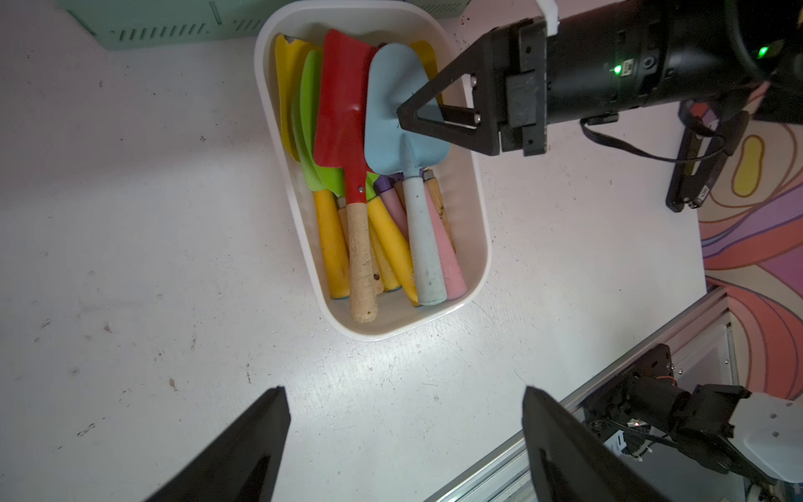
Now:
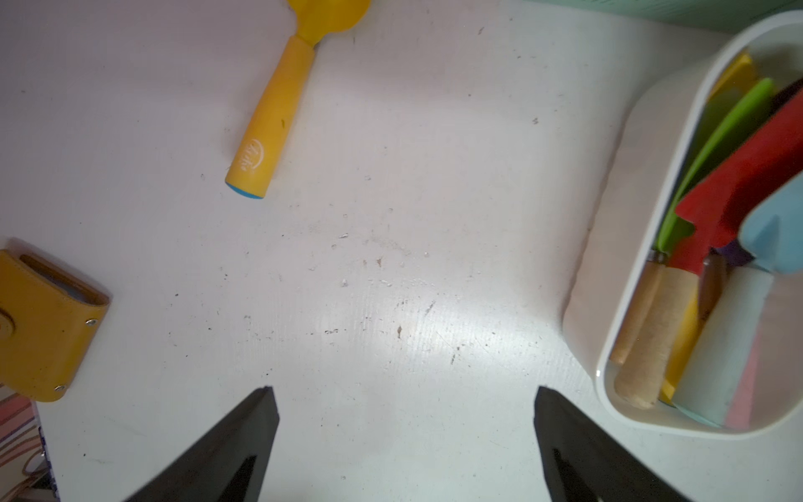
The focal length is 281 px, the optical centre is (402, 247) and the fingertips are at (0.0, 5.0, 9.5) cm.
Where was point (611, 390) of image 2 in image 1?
[348, 321]
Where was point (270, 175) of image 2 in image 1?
out of view
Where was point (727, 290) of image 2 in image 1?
[405, 204]
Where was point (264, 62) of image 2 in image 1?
out of view
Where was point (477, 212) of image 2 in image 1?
[192, 235]
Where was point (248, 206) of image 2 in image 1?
out of view
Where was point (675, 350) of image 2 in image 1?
[401, 266]
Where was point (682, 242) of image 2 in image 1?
[345, 185]
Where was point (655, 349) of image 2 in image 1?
[355, 271]
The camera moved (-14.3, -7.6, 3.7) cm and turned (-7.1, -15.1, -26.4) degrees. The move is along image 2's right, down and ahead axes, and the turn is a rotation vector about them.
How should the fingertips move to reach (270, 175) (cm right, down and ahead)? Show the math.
Same point in image 1: out of view, so can't triangulate
Estimated depth ≈ 19.3 cm
Right of the camera ≈ -9.1 cm
Down from the camera ≈ -4.6 cm
From the fingertips = (right, down, depth) - fingertips = (-9.1, -4.6, 19.3) - (0.0, 5.0, 9.5) = (-9.1, -9.6, 9.8) cm
Between the fingers? no
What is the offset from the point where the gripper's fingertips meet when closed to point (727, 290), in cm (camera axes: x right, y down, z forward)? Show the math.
Same point in image 1: (405, 204)
Lens distortion: small
With the camera's turn undone = (405, 204) rotated by (7.1, 15.1, 26.4) degrees = (509, 190)
Parallax in x = 509 - 727 = -218 px
Pixels from centre = 509 - 402 = 107 px
Depth = (focal length * move right - pixels from centre * move ahead) / parallax = (281 * (-14.3) - 107 * 3.7) / (-218) = (-4018.3 - 395.9) / (-218) = -4414.2 / (-218) = 20.2 cm
Right of the camera = (x - centre x) * depth / focal length = (727 - 402) * 20.2 / 281 = 23.4 cm
Down from the camera = (y - centre y) * depth / focal length = (290 - 247) * 20.2 / 281 = 3.1 cm
From the fingertips = (right, down, depth) - fingertips = (23.4, 3.1, 20.2) - (0.0, 5.0, 9.5) = (23.4, -1.9, 10.7) cm
Between the fingers? no
